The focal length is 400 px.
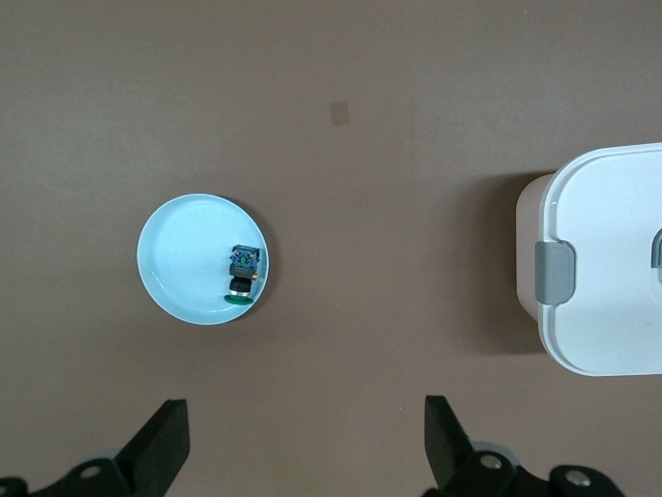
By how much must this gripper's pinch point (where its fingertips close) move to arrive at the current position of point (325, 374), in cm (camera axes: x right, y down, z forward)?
(-0.3, 11.7, 43.0)

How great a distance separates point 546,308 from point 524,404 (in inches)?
9.95

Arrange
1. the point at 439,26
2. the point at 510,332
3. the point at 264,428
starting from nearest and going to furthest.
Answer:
the point at 439,26 → the point at 510,332 → the point at 264,428

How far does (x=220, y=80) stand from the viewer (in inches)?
21.00

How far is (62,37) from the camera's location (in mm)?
533

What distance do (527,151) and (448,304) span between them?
9.15 inches

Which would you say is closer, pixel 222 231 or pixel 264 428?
pixel 222 231

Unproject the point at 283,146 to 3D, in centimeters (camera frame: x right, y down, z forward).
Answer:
(-6.8, -14.4, 54.4)

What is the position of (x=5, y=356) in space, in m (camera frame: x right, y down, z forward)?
(-0.505, 0.159, 0.611)

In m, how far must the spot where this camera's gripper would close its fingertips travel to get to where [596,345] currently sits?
0.374

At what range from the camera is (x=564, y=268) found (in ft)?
1.305

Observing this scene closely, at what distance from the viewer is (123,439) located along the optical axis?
2.055 ft

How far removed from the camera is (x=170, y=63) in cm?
53.3

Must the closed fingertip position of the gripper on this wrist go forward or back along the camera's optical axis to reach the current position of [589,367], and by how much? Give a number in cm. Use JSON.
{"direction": "forward", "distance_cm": 25.1}

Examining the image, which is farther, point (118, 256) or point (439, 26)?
point (118, 256)

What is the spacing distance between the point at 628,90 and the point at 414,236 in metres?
0.331

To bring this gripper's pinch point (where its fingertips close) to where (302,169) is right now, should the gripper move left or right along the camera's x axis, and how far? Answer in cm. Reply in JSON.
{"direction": "left", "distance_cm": 3.3}

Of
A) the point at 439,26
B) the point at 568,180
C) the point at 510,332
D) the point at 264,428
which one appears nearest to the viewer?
the point at 568,180

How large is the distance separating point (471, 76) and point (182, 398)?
0.618 m

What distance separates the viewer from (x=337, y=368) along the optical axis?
592mm

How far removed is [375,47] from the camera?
519mm

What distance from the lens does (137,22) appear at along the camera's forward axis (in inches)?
20.72

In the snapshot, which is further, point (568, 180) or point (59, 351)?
point (59, 351)

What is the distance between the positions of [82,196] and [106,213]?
0.135ft

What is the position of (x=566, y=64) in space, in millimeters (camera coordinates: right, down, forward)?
(299, -243, 512)

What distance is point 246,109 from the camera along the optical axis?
1.766 ft

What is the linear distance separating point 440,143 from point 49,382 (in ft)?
2.242
